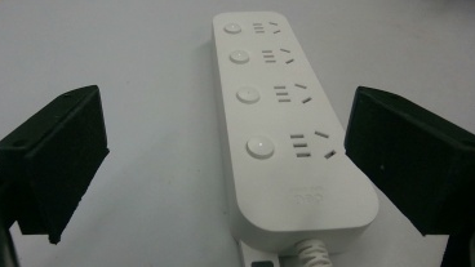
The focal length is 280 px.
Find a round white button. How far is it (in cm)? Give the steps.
Pixel: (258, 143)
Edges: (247, 148), (274, 148)
Size in pixels = 274 - 247 = 27 px
Actual size: about 1.5 cm
Depth = focal length * actual size / size in pixels = 280 * 1.5 / 27 = 15.6 cm
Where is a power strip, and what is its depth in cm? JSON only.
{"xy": [302, 197], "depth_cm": 13.0}
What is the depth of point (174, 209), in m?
0.159
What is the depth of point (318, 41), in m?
0.282
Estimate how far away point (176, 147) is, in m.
0.190
